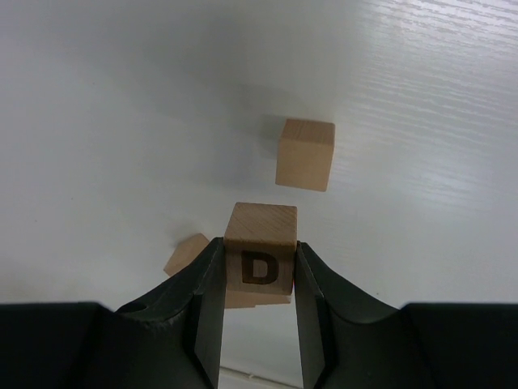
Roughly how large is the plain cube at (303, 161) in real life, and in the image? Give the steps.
Physical size ≈ 4.0 cm
Edges: (300, 188), (310, 120)
Size in pixels = √((310 - 300)² + (188 - 120)²) = 69 px
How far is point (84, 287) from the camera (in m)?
0.340
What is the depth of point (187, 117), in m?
0.202
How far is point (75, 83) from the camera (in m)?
0.203
